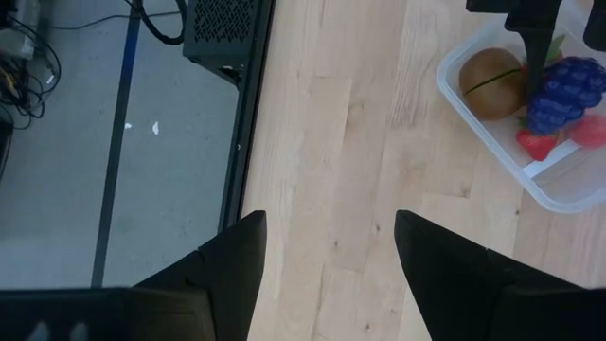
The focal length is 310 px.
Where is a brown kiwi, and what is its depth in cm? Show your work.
Pixel: (495, 99)
Endpoints: (480, 51), (506, 116)
Size in pixels = √((506 - 480)² + (116 - 51)²) = 70 px
Physical size ≈ 6.4 cm
Distance = focal length × physical size / size in pixels = 310 × 6.4 / 70 = 28.3 cm
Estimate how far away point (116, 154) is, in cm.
148.5
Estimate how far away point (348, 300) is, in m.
0.35
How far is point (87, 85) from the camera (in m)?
1.54
